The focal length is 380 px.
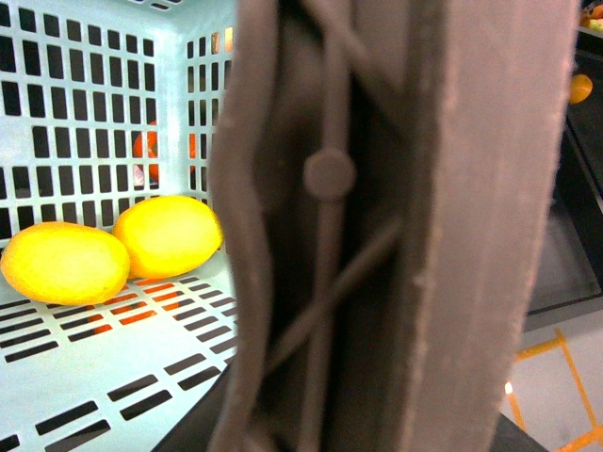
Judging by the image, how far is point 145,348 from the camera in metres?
0.218

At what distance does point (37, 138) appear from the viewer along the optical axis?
25.3 cm

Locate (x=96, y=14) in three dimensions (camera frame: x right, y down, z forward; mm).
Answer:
(-144, -152, 263)

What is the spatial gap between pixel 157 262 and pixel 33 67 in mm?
151

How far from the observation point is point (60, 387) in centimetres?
18.8

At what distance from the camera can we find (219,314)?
0.823ft

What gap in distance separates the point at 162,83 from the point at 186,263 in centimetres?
14.6

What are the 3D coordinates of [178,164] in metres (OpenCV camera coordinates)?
(-0.104, -0.056, 0.317)

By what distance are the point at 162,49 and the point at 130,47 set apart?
0.024 metres

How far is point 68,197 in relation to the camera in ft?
0.901

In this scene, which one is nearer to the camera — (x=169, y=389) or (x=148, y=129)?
(x=169, y=389)

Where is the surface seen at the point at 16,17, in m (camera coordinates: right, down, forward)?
(-0.179, -0.134, 0.235)

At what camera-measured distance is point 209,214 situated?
28.9cm

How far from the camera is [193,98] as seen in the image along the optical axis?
0.298 m

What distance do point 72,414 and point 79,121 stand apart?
19.7 centimetres

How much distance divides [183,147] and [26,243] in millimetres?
133

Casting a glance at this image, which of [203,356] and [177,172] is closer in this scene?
[203,356]

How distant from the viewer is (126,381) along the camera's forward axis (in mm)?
195

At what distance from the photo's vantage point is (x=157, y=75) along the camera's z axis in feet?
0.975

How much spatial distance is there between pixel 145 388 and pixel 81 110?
0.200 m
